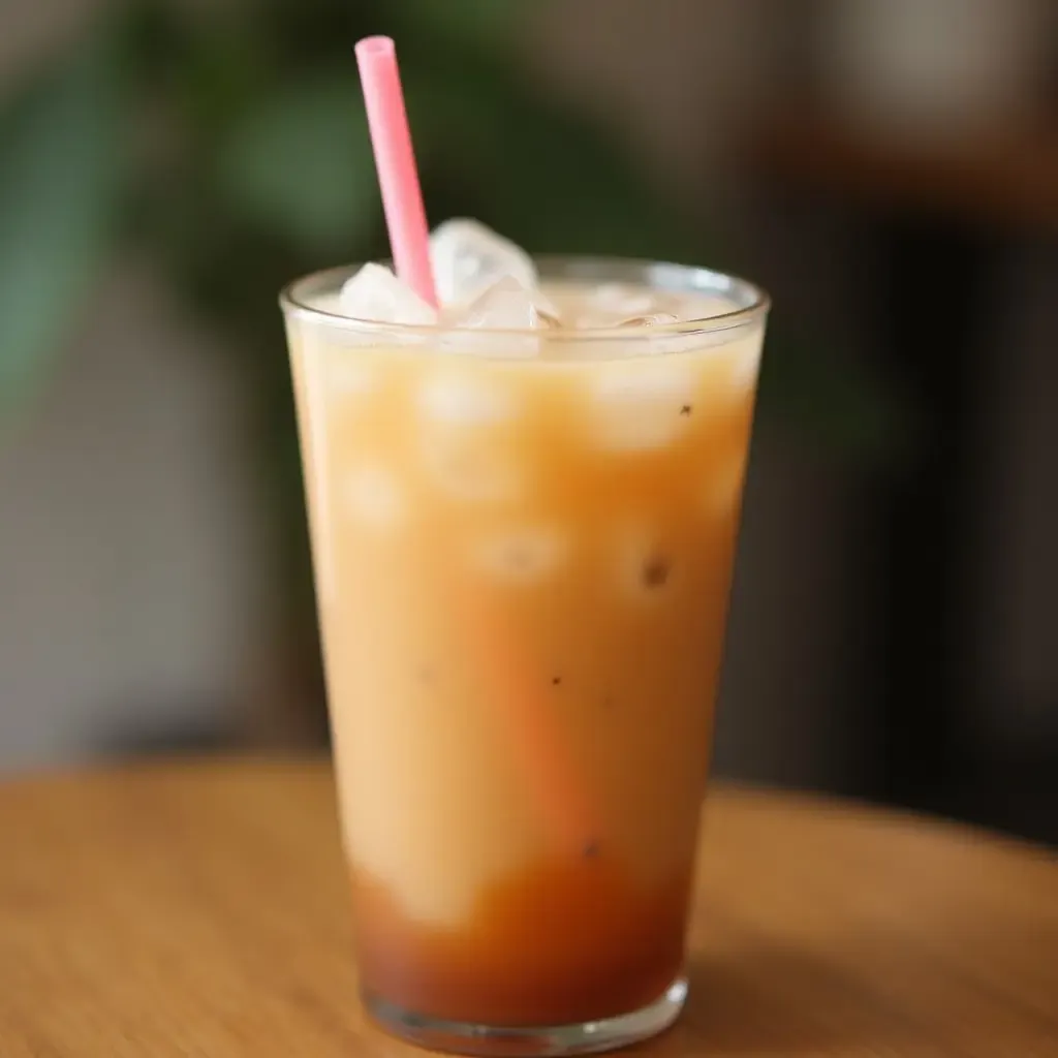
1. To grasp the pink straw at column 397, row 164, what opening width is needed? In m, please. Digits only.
0.007
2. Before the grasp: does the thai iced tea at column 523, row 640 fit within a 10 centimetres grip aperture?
yes
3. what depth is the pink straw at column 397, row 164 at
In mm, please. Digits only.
498
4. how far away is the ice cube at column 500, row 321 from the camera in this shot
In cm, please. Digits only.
48.0
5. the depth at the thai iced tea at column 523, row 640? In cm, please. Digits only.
48.3
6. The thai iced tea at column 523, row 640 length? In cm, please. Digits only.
13.5
